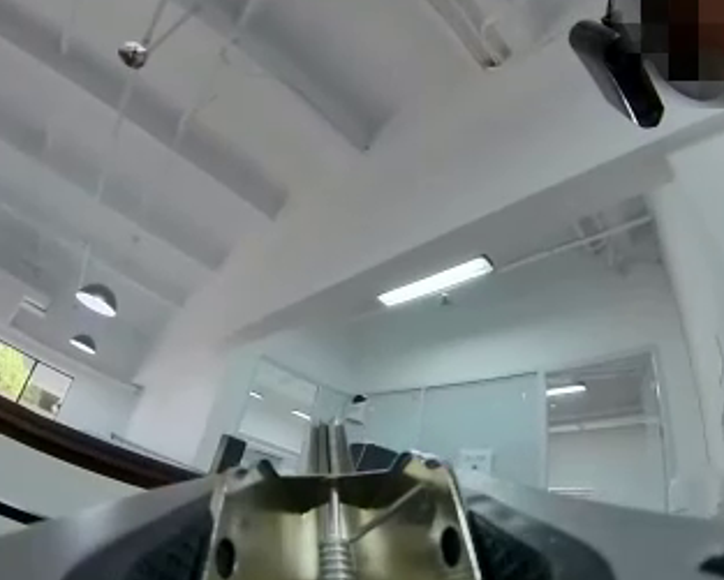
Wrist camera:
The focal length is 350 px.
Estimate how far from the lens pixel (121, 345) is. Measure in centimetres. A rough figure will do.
~617 centimetres
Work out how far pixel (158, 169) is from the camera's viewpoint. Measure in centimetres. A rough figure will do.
~343 centimetres
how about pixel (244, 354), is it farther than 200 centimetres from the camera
Yes
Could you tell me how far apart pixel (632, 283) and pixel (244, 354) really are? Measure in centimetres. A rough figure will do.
~379 centimetres
